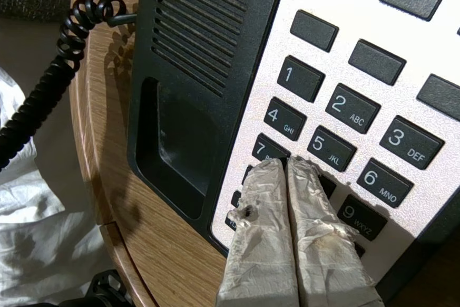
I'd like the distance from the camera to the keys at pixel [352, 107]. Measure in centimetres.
~10.4 cm.

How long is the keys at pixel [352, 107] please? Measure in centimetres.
~1.5 cm.

